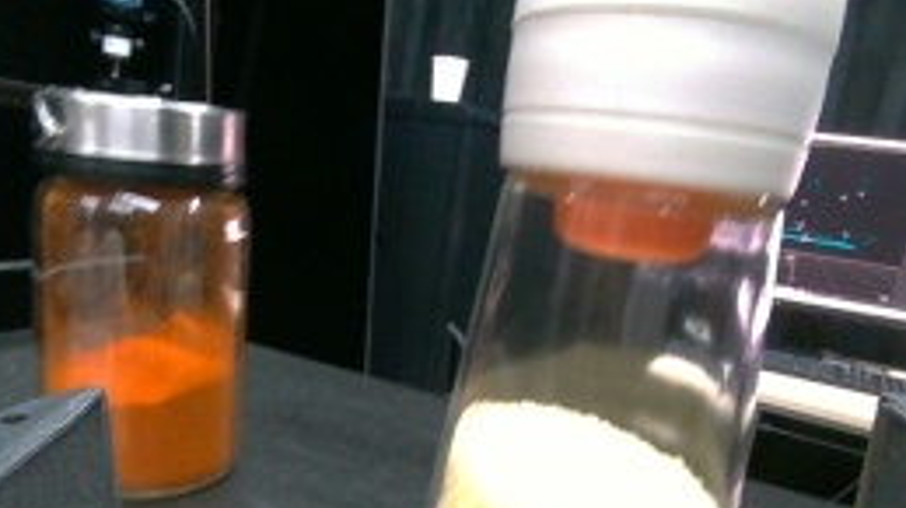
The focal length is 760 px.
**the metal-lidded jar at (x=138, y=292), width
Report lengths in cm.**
My estimate is 5.2 cm.

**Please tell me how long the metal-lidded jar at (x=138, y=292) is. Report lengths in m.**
Looks like 0.102 m.

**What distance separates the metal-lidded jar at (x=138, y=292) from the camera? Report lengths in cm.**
Its depth is about 18.9 cm.

